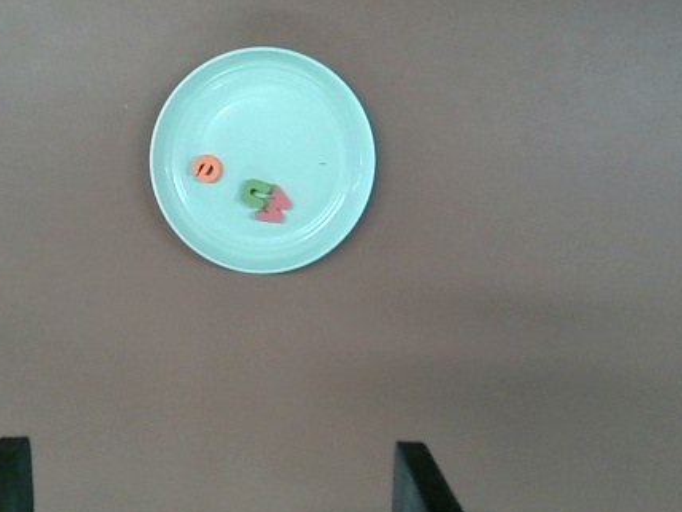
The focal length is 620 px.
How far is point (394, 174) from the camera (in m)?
0.57
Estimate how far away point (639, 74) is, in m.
0.55
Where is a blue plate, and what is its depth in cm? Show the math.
Position in the image: (266, 109)
Edges: (262, 48), (262, 273)
Size in pixels = 273 - 48 = 225 px
True size ≈ 20.0 cm
Depth = focal length × true size / size in pixels = 620 × 20.0 / 225 = 55.1 cm
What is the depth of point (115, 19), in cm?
55.2
